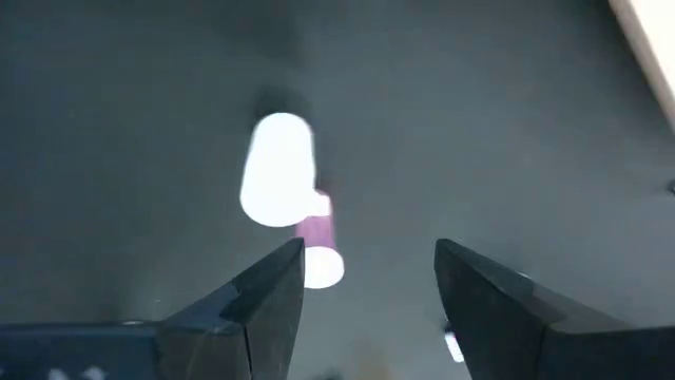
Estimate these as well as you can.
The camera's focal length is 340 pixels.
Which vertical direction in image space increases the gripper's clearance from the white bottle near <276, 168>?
down
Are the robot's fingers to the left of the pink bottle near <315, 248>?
no
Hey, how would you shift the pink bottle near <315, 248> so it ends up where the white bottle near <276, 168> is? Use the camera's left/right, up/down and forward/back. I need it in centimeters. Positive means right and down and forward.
[-1.7, -4.0, -1.7]
